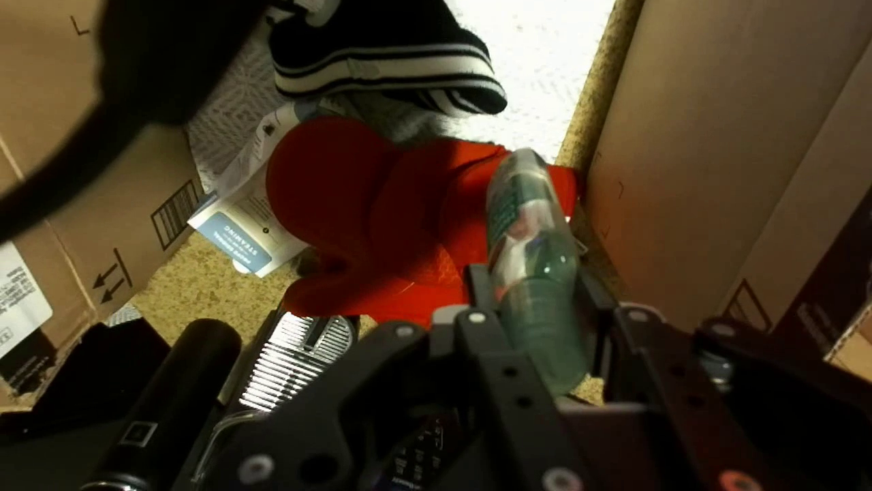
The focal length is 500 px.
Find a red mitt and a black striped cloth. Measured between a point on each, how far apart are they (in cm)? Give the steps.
Red mitt: at (408, 226), depth ~ 43.7 cm
Black striped cloth: at (382, 68), depth ~ 41.4 cm
Difference in the image plane ~ 13.1 cm
Depth difference = 43.7 - 41.4 = 2.3 cm
Total distance = sqrt(difference in the image plane**2 + depth difference**2) = sqrt(13.1**2 + 2.3**2) = 13.3 cm
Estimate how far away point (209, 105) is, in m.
0.484
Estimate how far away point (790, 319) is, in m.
0.228
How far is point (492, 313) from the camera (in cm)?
13.2
